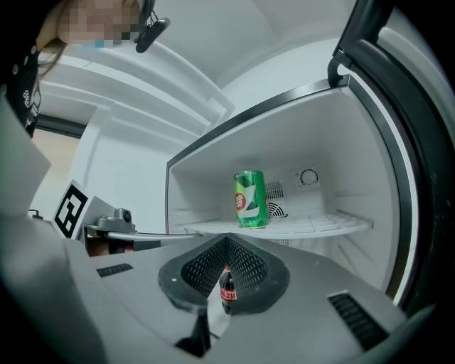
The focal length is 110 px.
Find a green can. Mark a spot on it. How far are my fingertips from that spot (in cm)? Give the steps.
Where the fingertips would meet: pixel (220, 231), depth ≈ 10.7 cm
Green can: pixel (250, 186), depth ≈ 19.6 cm
Forward = object depth − fingertip depth = 19.6 − 10.7 = 8.9 cm
Right of the fingertips ≈ 5.0 cm
Down from the fingertips ≈ -4.3 cm
Total distance = √(forward² + right² + down²) = √(8.9² + 5.0² + (-4.3)²) = 11.1 cm
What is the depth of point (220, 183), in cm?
39.8
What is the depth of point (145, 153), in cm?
70.6
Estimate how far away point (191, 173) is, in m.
0.29
